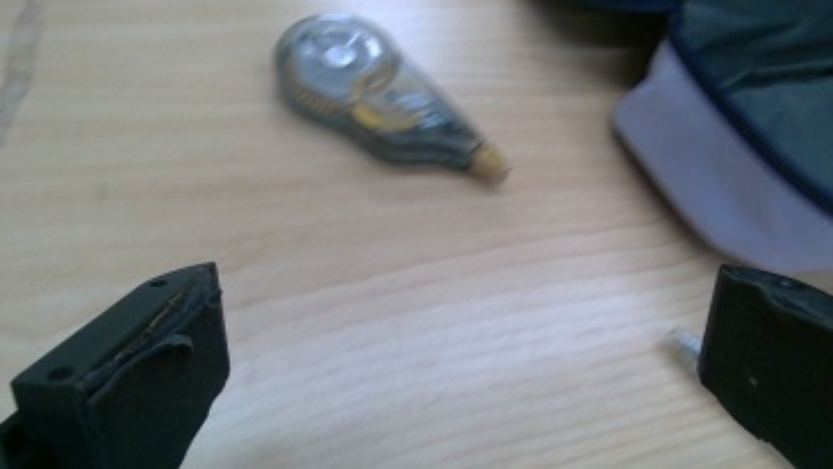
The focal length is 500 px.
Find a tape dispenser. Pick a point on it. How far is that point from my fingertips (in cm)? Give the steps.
Where the fingertips would meet: pixel (456, 282), depth ≈ 11.2 cm
Tape dispenser: pixel (385, 96), depth ≈ 18.4 cm
Ahead = object depth - fingertip depth = 18.4 - 11.2 = 7.2 cm
Right of the fingertips ≈ -2.0 cm
Down from the fingertips ≈ -6.8 cm
Total distance = √(ahead² + right² + down²) = √(7.2² + (-2.0)² + (-6.8)²) = 10.1 cm
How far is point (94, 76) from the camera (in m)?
0.188
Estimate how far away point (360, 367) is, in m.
0.148
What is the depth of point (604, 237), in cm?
18.4
